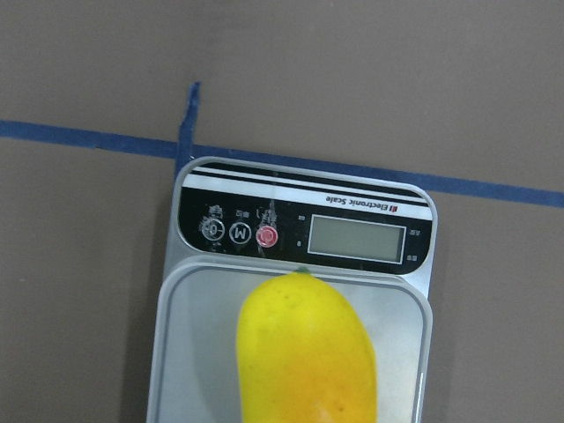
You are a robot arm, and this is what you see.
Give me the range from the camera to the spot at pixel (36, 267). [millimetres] Around 234 mm
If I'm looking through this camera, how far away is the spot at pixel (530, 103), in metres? Around 0.260 m
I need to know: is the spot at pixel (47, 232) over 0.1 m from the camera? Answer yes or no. Yes
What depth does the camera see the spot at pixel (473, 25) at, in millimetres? Around 255 mm
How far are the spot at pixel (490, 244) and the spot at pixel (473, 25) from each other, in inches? Around 5.4 in
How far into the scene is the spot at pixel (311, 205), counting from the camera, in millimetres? Around 227 mm
